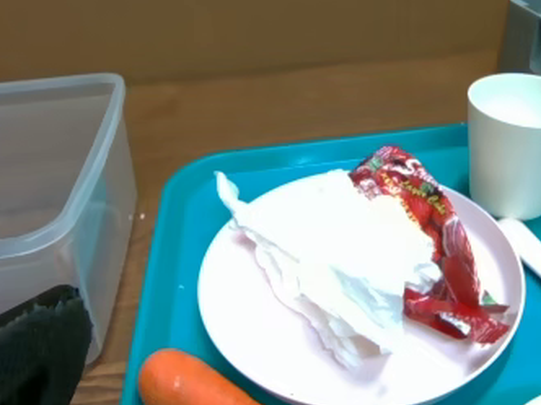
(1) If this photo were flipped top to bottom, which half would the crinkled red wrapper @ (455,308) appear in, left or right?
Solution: right
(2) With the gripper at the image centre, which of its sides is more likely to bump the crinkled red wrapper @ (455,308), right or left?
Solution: right
